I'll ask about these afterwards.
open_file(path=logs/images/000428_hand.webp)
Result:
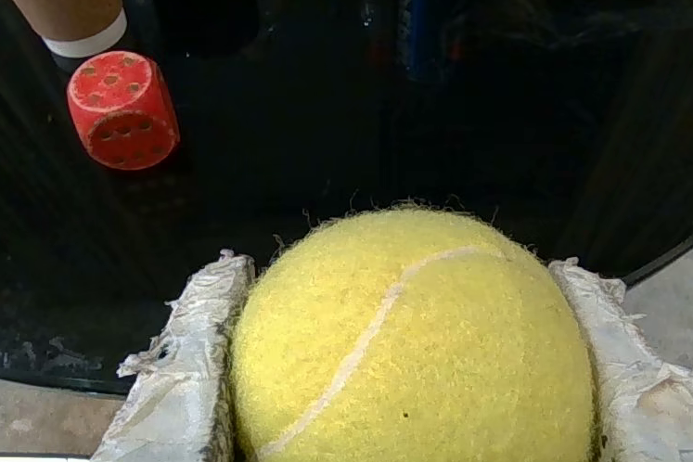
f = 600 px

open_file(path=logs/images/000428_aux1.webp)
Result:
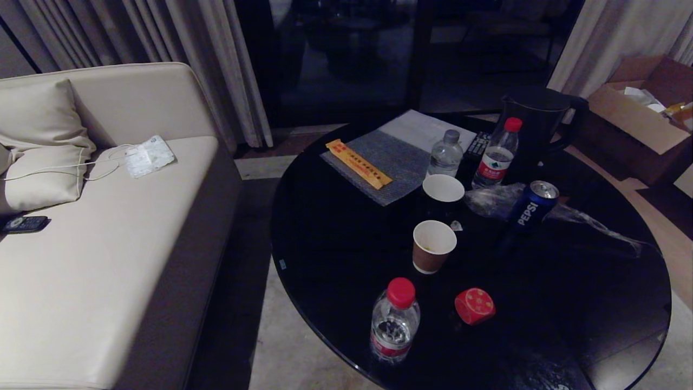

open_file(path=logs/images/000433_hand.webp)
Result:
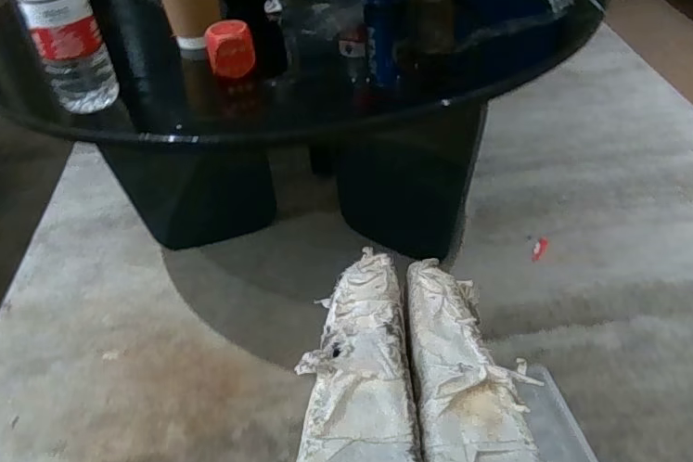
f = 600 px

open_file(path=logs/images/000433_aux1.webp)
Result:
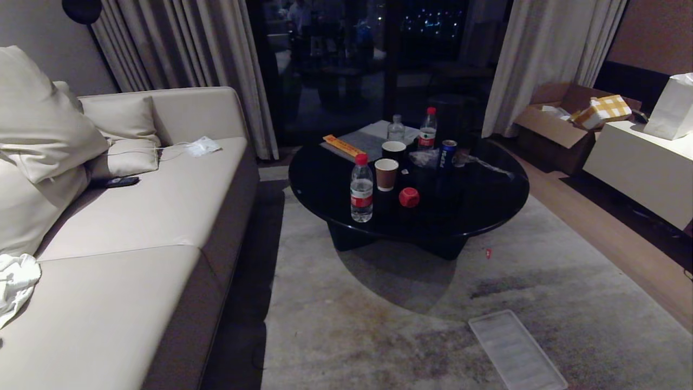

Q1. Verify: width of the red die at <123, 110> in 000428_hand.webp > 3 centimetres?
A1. yes

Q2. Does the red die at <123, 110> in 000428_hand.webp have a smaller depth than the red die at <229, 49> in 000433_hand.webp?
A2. yes

